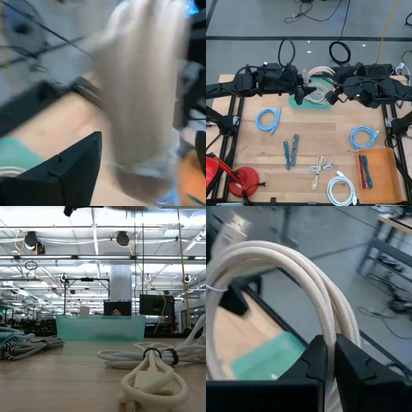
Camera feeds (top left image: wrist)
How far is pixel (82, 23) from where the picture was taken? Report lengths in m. 3.420 m, roughly.
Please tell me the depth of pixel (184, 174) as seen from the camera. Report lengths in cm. About 55.9 cm.
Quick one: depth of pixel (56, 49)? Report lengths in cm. 255.8 cm or so.
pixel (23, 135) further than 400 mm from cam yes
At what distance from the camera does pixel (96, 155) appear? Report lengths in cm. Maybe 9.6 cm.
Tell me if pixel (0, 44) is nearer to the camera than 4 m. yes
